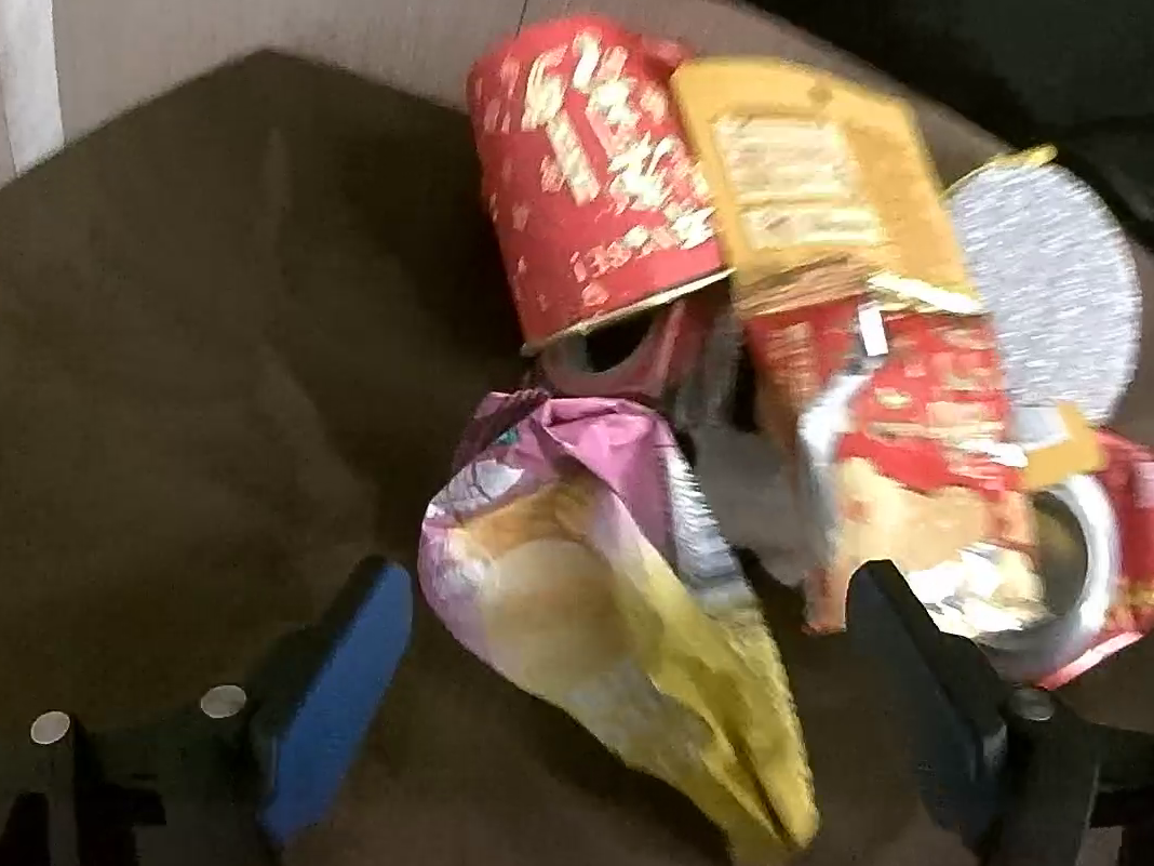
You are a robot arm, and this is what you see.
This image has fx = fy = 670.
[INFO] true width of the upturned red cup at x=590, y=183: 58 millimeters
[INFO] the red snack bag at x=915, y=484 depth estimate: 136 millimeters
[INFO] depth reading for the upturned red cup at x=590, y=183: 161 millimeters
